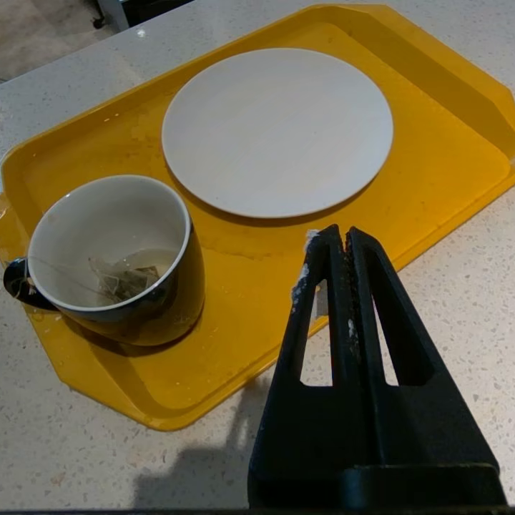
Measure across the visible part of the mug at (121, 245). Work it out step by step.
Physical size: about 9.3 cm
Endpoints: (88, 327), (150, 178)
Size in the image = sqrt((150 - 88)^2 + (327 - 178)^2) = 161 px
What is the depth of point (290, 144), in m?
0.412
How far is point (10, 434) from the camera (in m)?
0.300
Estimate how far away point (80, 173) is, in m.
0.410
